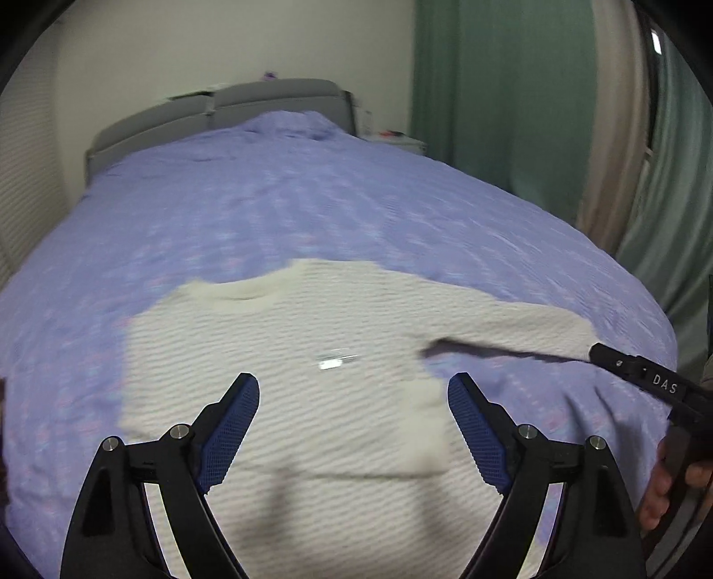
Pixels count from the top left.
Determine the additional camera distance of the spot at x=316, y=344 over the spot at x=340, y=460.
0.071 m
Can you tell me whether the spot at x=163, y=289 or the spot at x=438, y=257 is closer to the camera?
the spot at x=163, y=289
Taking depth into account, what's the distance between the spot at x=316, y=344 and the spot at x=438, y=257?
0.209 m
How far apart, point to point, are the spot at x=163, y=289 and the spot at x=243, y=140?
1.064 m
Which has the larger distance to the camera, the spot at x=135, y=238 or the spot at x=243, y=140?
the spot at x=243, y=140
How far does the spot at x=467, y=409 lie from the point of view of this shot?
0.090 m
